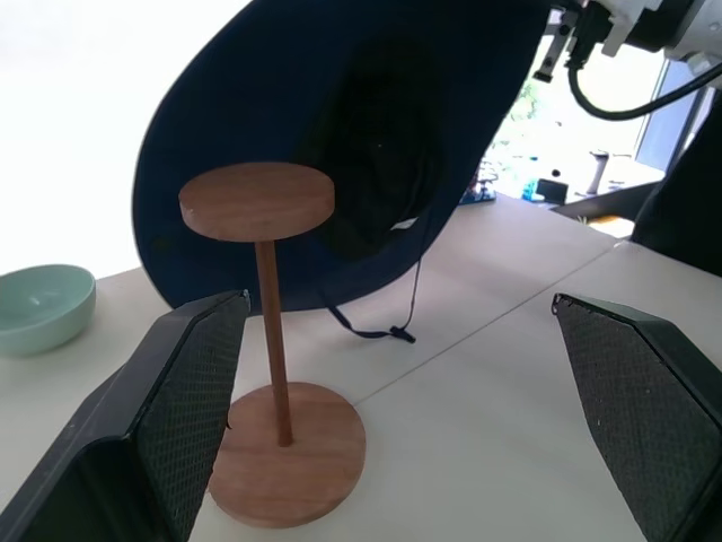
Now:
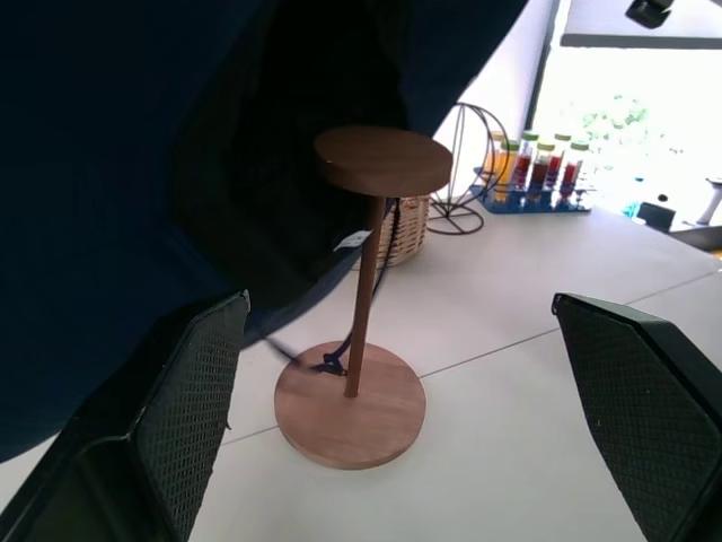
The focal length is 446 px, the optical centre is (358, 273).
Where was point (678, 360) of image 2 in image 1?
on the gripper
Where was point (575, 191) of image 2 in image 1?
[479, 181]
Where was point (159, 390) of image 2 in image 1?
on the gripper
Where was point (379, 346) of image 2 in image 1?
[306, 378]
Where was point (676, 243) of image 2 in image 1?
[577, 224]
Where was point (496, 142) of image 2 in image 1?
hidden
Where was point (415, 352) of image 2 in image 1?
[345, 379]
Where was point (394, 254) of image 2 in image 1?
hidden
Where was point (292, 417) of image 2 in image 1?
[221, 481]
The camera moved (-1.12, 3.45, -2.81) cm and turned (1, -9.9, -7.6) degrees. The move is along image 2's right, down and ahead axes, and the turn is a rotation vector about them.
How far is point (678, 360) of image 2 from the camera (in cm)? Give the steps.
In image 1: it moves with the camera, so can't triangulate
Depth by eye ≈ 6.8 cm
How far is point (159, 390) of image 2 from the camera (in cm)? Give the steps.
In image 1: it moves with the camera, so can't triangulate
Depth by eye ≈ 6.4 cm
